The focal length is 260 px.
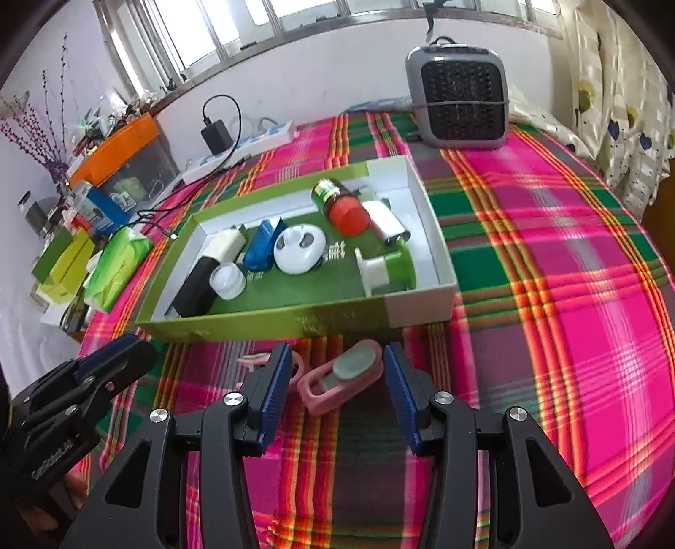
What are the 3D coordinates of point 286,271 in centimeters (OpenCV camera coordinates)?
(-3.8, -0.9, 19.9)

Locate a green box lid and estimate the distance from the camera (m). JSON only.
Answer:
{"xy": [262, 321], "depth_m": 0.148}

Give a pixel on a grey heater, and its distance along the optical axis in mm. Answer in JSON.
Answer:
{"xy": [460, 106], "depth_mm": 211}

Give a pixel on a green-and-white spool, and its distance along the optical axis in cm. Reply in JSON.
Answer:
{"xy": [386, 268], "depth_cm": 14.8}

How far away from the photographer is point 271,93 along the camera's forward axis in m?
0.439

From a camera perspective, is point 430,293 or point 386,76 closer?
point 430,293

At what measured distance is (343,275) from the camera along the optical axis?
186 millimetres

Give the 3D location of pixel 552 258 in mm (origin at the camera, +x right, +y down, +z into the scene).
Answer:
(162, -18, 143)

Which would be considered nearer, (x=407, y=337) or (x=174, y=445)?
(x=174, y=445)

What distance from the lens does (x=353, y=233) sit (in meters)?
0.202

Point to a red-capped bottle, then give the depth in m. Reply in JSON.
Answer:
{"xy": [340, 205], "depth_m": 0.192}

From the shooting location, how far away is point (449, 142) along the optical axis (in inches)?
9.83

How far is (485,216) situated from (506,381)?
135mm

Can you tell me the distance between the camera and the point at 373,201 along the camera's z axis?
0.211 m

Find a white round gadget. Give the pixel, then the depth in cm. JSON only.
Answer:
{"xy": [300, 249], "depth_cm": 18.9}

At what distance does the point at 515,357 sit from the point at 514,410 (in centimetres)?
6.9

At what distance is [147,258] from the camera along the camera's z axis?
0.315 m

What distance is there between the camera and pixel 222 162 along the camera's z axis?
16.88 inches

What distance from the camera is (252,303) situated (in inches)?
7.66

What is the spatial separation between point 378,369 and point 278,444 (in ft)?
0.239

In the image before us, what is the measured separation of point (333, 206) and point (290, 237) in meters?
0.041
